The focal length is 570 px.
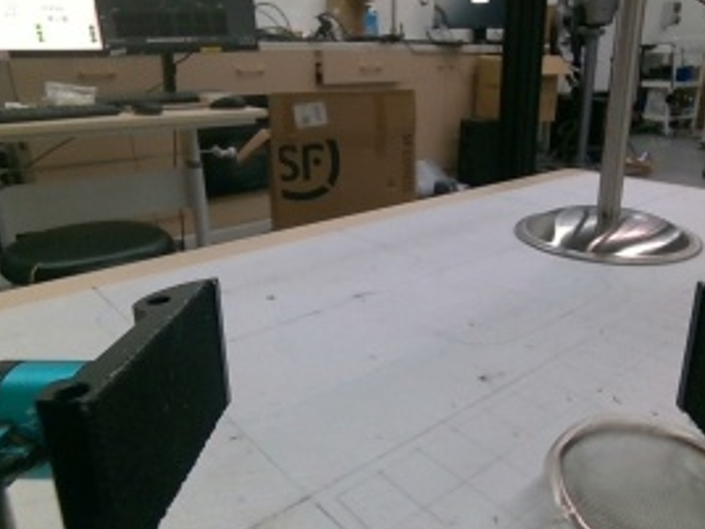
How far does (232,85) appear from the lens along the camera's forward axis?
8.396 ft

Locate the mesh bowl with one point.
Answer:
(661,511)

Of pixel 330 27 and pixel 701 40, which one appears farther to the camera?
pixel 701 40

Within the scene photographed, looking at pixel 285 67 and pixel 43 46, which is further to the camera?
pixel 285 67

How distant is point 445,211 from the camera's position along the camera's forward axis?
21.59 inches

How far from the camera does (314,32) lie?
298.6cm

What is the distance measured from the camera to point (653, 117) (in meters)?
4.61

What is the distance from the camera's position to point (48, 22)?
155.1 centimetres

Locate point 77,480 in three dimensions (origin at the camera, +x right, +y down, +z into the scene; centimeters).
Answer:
(-3.1, 2.4, 6.6)

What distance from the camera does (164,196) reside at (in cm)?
196.1

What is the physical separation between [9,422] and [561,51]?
369.0 cm

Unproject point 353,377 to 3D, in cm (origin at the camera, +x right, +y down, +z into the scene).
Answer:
(0.1, 5.3, 26.7)

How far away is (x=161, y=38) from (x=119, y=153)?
506mm

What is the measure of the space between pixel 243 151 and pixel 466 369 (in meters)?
1.89

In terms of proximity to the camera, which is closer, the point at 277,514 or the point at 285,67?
the point at 277,514

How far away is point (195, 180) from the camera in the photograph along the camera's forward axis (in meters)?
1.95

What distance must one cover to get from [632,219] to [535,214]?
9.2 centimetres

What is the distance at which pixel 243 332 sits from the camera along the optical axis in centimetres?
31.6
